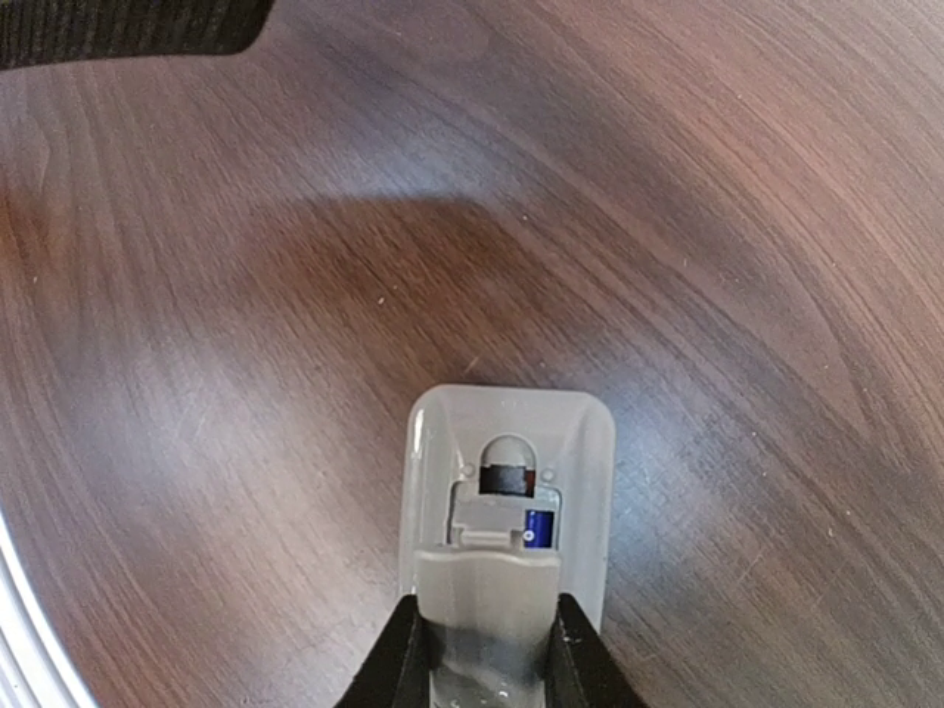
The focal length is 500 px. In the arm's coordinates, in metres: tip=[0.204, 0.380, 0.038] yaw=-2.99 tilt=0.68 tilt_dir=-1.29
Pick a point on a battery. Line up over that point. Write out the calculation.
Battery: pixel (539, 522)
Going straight down, the gripper lands at: (487, 619)
Error right in the picture ≈ 0.011 m
Error up in the picture ≈ 0.021 m
Picture right, in the arm's axes = (cos(yaw), sin(yaw)) = (cos(-2.99), sin(-2.99)) = (-0.989, -0.151)
Picture up, in the arm's axes = (-sin(yaw), cos(yaw)) = (0.151, -0.989)
Move = error right × picture right + error up × picture up = 0.011 × (-0.989, -0.151) + 0.021 × (0.151, -0.989) = (-0.008, -0.022) m
Goal = tip + move = (0.204, 0.380) + (-0.008, -0.022) = (0.196, 0.358) m
Distance to move = √((-0.008)² + (-0.022)²) = 0.023 m
Lined up to begin with (within 0.02 m)? 0.023 ≥ 0.02, so no
